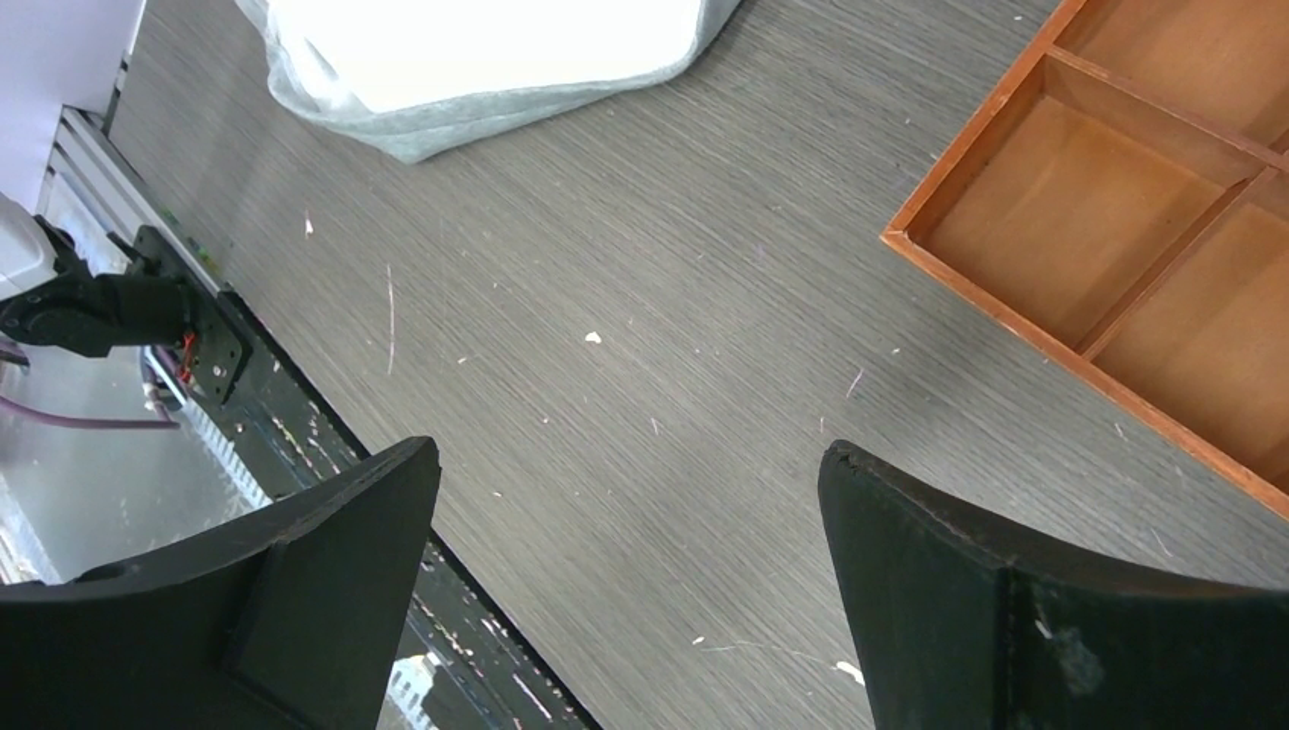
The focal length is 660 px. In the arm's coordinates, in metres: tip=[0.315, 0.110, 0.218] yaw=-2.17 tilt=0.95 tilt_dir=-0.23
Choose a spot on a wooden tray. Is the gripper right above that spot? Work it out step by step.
Wooden tray: pixel (973, 289)
Where the gripper would land: (813, 404)
Gap right in the image: about 0.073 m
Gap up in the image: about 0.050 m
Image right, in the arm's axes = (cos(yaw), sin(yaw)) = (cos(-2.17), sin(-2.17)) = (-0.564, -0.826)
Image up, in the arm's axes = (-sin(yaw), cos(yaw)) = (0.826, -0.564)
Move = gap right * image right + gap up * image up = 0.073 * (-0.564, -0.826) + 0.050 * (0.826, -0.564) = (0.000, -0.088) m
Target = tip + move = (0.315, 0.110) + (0.000, -0.088) = (0.315, 0.022) m
Length of the move = sqrt(0.000^2 + (-0.088)^2) = 0.088 m
Lined up (within 0.02 m)? 0.088 >= 0.02, so no
